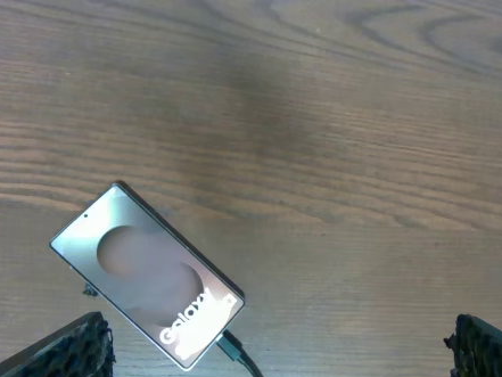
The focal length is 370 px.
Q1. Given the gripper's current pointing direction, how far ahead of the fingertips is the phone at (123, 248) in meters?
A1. 0.207 metres

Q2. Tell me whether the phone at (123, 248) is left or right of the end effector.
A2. Left

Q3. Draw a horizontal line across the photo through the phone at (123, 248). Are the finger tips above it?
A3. No

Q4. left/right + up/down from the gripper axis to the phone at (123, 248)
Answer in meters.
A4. Left: 0.150 metres, down: 0.107 metres

